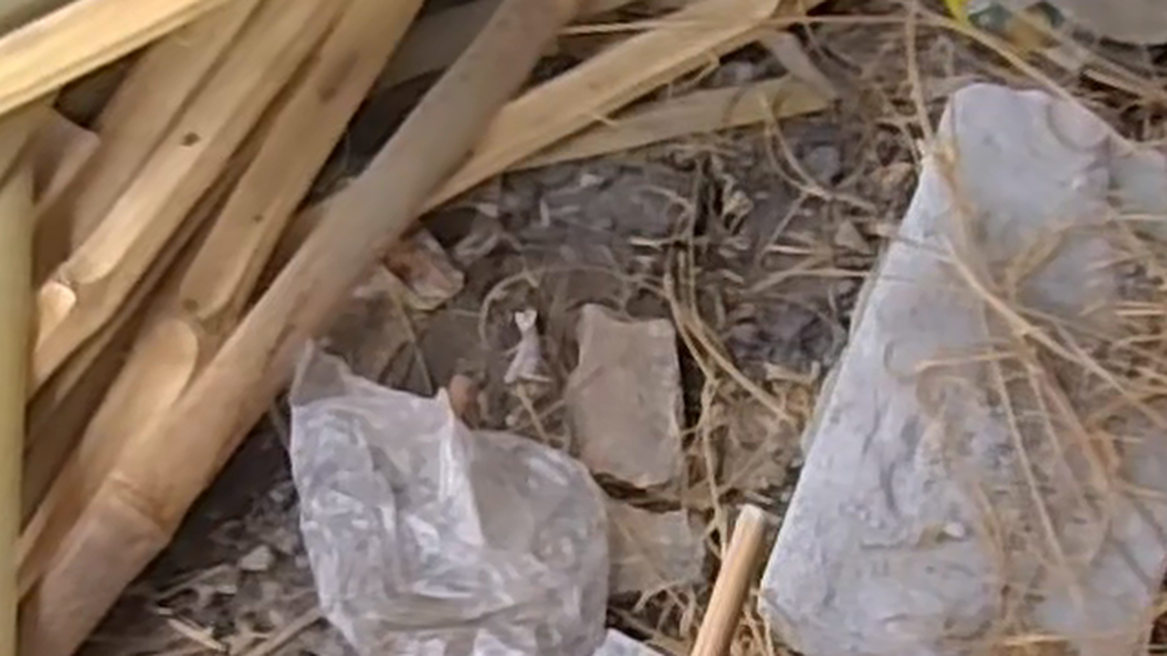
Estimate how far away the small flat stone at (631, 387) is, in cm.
78.9
